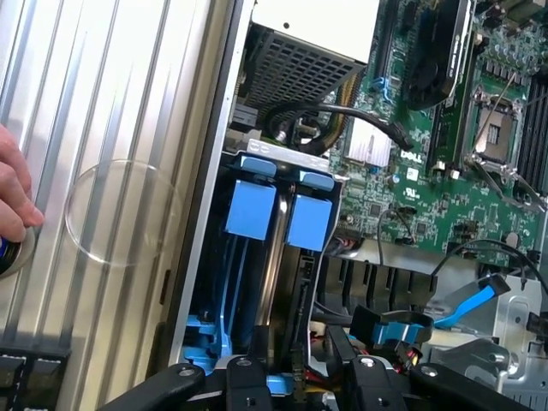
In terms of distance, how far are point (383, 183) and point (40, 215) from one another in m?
0.31

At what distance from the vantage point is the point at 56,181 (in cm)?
28.4

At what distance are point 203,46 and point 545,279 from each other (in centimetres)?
45.4

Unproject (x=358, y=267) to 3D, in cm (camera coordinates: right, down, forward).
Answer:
(6.3, 4.3, 25.1)

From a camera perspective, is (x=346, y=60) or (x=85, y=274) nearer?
(x=346, y=60)

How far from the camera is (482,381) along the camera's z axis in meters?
0.21

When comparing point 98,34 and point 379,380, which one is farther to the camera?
point 98,34

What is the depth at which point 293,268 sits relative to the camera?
176 mm

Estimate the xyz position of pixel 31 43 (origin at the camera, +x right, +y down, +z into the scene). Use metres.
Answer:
(-0.203, -0.139, 0.280)

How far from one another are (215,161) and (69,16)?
252 millimetres

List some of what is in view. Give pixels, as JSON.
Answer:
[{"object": "blue ribbon cable", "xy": [463, 304]}]

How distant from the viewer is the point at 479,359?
22.1cm

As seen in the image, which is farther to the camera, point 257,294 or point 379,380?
point 257,294

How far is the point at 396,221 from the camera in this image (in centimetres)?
34.8

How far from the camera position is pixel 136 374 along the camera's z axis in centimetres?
29.9

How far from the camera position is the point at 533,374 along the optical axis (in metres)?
0.29

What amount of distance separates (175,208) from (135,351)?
0.13 metres

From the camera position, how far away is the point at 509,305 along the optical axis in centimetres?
28.3
